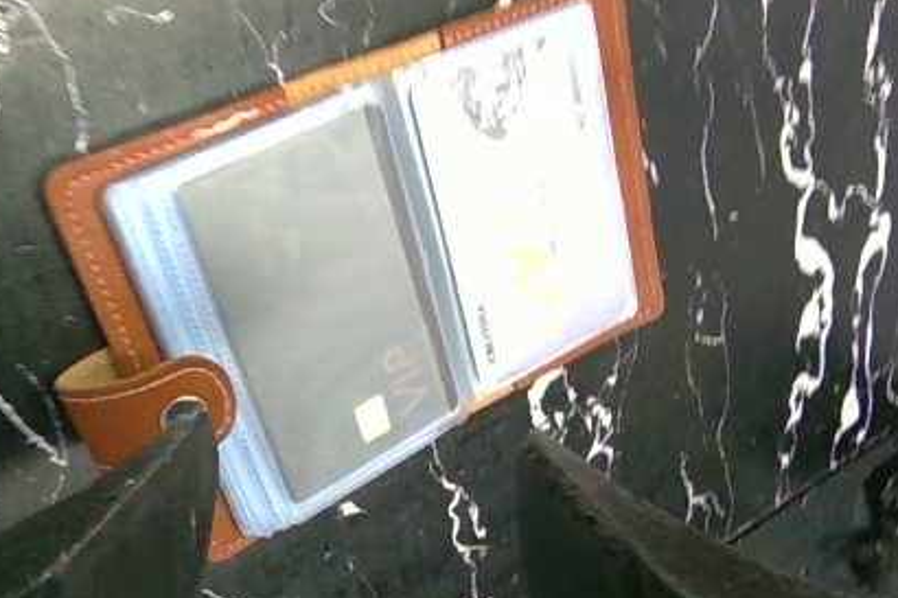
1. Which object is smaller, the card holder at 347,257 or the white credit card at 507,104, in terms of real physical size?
the white credit card
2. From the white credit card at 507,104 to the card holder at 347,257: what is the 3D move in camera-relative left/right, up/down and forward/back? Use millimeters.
40 mm to the left, 40 mm down, 13 mm back
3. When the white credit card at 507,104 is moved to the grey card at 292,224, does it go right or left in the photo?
left
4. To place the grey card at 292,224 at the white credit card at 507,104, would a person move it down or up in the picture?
up
